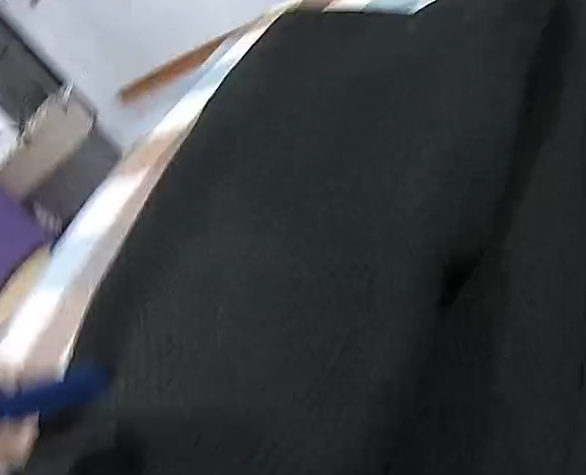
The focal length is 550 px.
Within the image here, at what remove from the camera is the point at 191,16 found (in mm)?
2604

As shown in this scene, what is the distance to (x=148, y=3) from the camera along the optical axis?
8.654 feet

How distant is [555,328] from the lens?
0.428 feet

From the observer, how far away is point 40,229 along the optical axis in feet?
5.374

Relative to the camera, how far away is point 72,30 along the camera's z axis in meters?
2.941

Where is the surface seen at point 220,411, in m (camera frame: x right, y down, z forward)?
(-0.020, 0.047, 0.144)

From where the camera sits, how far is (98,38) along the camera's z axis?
2949 millimetres

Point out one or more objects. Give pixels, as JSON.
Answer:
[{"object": "garment", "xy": [367, 211]}]

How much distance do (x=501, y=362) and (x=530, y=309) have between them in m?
0.018

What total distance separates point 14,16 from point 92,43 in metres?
0.623

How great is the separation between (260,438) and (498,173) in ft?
0.350

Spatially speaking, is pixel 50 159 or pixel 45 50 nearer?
pixel 50 159

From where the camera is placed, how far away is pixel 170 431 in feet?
0.486

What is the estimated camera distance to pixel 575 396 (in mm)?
120

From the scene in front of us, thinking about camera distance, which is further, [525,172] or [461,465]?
[525,172]

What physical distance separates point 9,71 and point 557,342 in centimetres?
355.7

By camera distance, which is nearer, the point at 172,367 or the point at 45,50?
the point at 172,367

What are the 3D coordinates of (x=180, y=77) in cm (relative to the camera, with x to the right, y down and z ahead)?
(-62.7, -92.3, 295.3)
